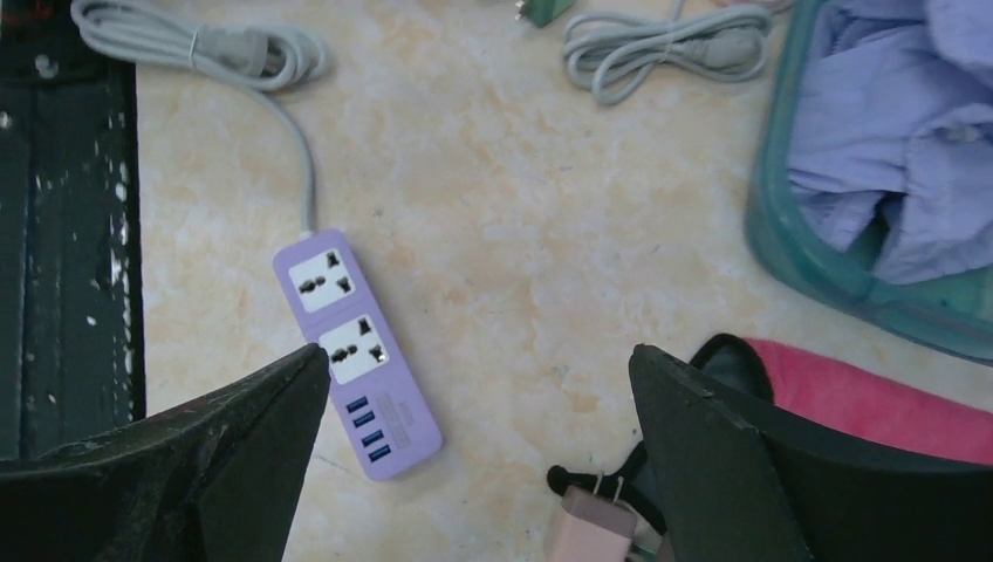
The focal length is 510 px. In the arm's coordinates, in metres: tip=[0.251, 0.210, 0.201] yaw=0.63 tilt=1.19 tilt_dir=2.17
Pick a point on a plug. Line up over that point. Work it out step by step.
Plug: at (381, 404)
Where the gripper would land: (464, 407)
Offset right in the image ≈ -0.050 m
Offset up in the image ≈ -0.001 m
Image right, in the arm's axes = (cos(yaw), sin(yaw)) = (cos(0.63), sin(0.63)) = (0.808, 0.589)
Image up, in the arm's axes = (-sin(yaw), cos(yaw)) = (-0.589, 0.808)
Move = offset right · image right + offset up · image up = -0.050 · (0.808, 0.589) + (-0.001) · (-0.589, 0.808) = (-0.040, -0.030) m
Goal = tip + move = (0.251, 0.210) + (-0.040, -0.030) = (0.211, 0.180) m
Length of the move = √((-0.040)² + (-0.030)²) = 0.050 m
Lined up already (within 0.02 m)? 0.050 ≥ 0.02, so no
